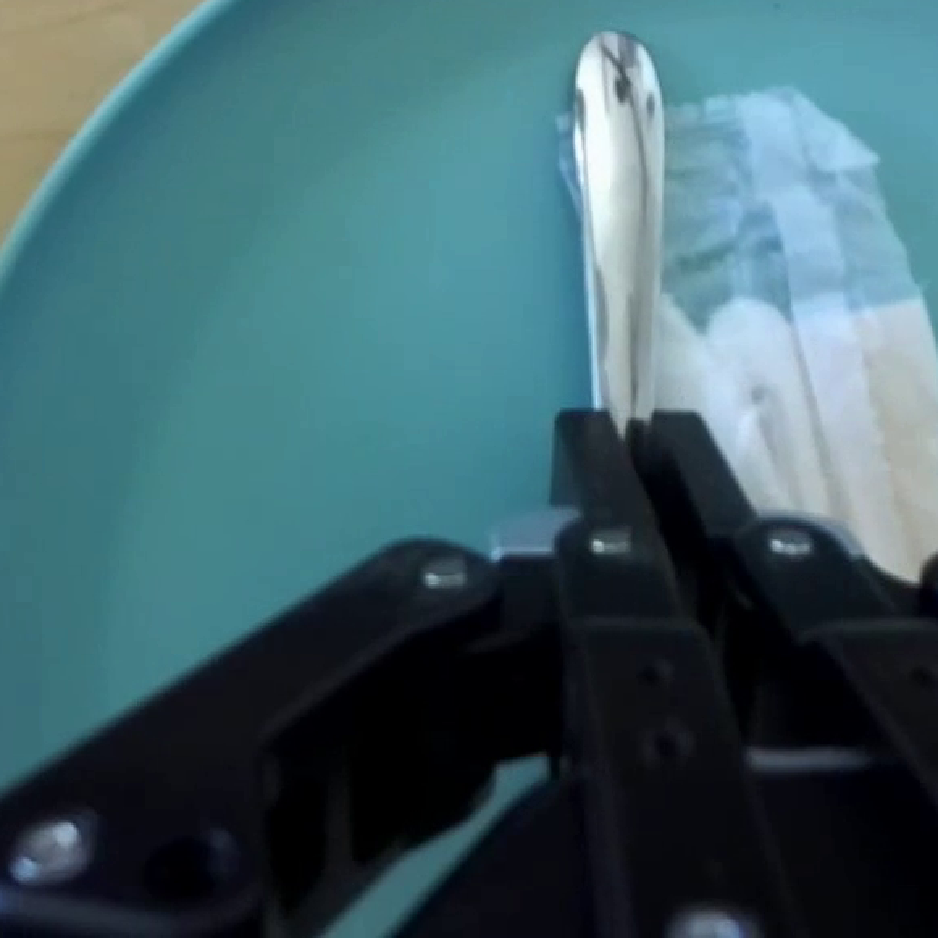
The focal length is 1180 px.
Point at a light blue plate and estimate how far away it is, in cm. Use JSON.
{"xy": [263, 375], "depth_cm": 17.9}
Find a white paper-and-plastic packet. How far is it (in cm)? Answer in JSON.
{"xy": [795, 330], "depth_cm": 18.0}
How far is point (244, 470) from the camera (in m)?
0.177
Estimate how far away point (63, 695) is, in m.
0.168
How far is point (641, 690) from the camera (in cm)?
9.5
